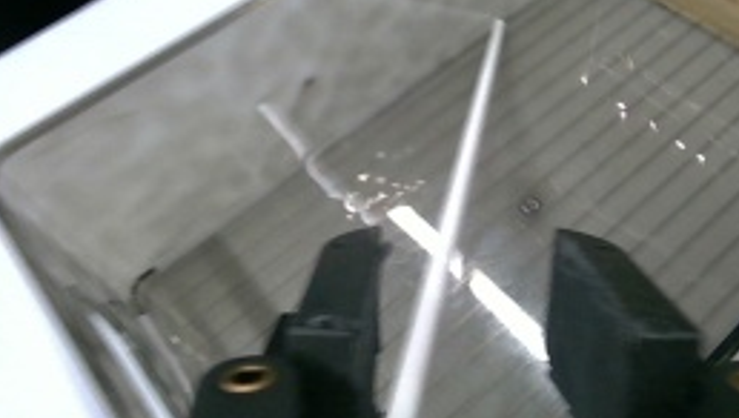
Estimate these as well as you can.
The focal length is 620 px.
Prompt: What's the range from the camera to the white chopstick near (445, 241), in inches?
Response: 8.6in

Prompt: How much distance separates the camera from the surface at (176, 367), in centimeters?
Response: 20.7cm

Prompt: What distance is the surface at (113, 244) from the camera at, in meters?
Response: 0.209m

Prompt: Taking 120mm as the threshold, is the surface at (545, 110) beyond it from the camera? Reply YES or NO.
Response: YES

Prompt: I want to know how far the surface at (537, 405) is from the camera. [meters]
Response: 0.182m

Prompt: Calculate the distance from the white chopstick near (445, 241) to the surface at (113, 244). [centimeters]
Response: 11.1cm

